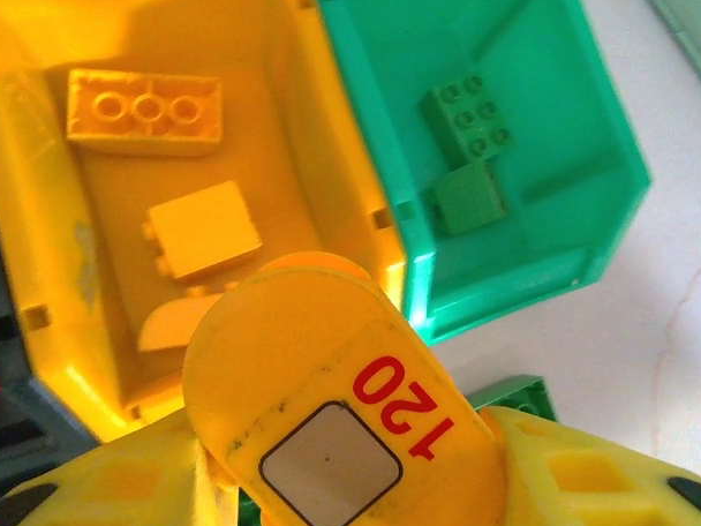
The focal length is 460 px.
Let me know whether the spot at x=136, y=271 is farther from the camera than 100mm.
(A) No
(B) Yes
(B)
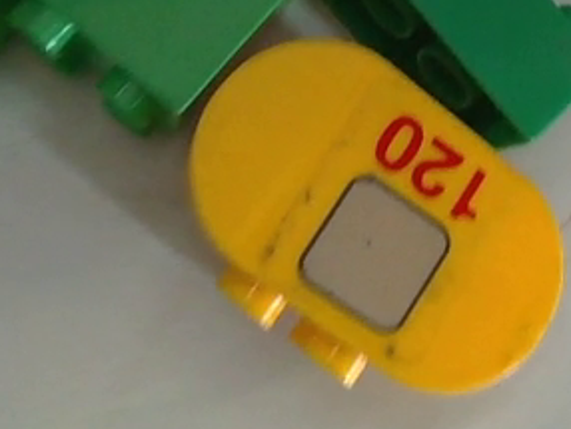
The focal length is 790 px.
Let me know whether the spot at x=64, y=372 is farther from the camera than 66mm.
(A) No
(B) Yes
(B)
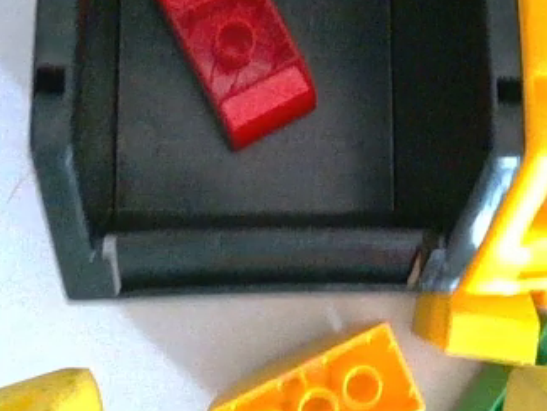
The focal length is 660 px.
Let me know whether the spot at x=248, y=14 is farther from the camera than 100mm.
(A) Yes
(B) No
(A)
